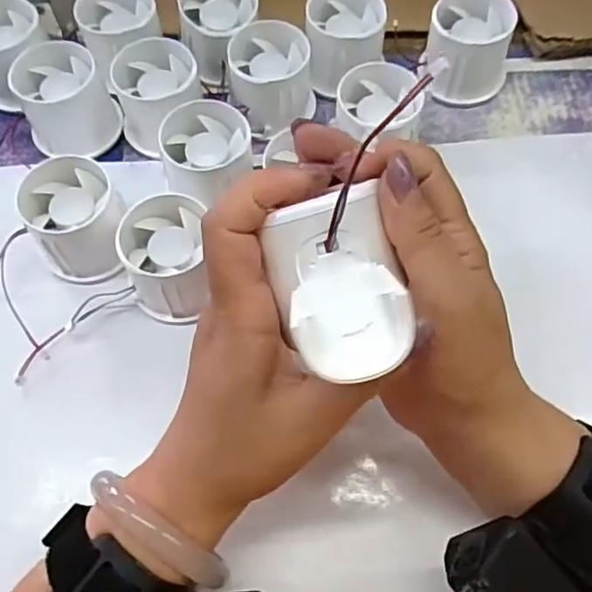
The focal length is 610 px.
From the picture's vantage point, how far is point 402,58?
421 millimetres

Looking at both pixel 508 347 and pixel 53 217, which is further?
pixel 53 217

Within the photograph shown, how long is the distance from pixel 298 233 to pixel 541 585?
156mm

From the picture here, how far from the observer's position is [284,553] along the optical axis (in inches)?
11.84

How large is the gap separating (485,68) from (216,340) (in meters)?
0.275

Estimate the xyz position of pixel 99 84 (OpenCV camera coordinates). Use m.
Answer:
(-0.120, -0.130, 0.372)

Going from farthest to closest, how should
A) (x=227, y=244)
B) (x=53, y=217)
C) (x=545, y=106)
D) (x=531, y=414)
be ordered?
1. (x=545, y=106)
2. (x=53, y=217)
3. (x=531, y=414)
4. (x=227, y=244)

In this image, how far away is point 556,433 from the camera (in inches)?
9.65

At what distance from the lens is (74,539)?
245 mm

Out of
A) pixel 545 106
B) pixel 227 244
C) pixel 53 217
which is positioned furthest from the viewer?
pixel 545 106

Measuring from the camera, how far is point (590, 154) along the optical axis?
1.267ft

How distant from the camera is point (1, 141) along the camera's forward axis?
15.81 inches

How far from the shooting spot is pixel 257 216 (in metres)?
0.225

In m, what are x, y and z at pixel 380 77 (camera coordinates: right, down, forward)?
(0.051, -0.132, 0.368)

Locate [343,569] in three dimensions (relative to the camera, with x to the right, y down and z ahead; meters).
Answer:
(0.023, 0.135, 0.300)

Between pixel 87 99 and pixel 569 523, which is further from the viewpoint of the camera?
pixel 87 99

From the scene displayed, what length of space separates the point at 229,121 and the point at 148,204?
74 millimetres

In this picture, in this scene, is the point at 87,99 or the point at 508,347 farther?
the point at 87,99

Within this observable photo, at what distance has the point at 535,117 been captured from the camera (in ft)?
1.327

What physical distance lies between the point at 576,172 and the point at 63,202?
12.09 inches

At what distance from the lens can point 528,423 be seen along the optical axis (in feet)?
0.792

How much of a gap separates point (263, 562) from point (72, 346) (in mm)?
155

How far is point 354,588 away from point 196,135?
26.1cm
